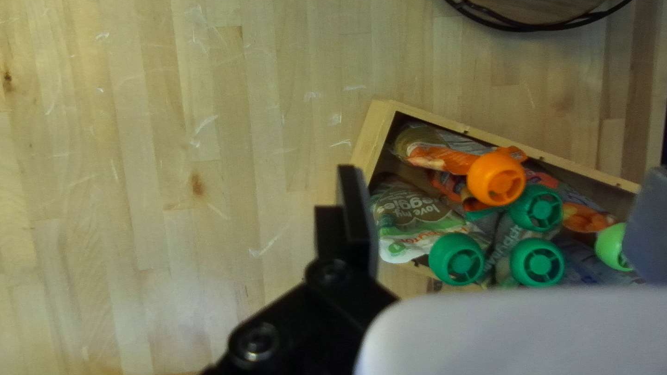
Of the spot at x=572, y=238 and the spot at x=641, y=329, which is a longer way from the camera? the spot at x=572, y=238
Depth to the spot at x=133, y=269, please. 17.2 inches
Now find how far the spot at x=572, y=238 is from the spot at x=641, y=329. 13.4 inches
which one closer to camera, the spot at x=574, y=83 or the spot at x=468, y=138? the spot at x=468, y=138
I want to know how far the spot at x=229, y=140 is from the camera. 16.7 inches
Estimate how far from the lens the spot at x=420, y=221 is. 14.5 inches
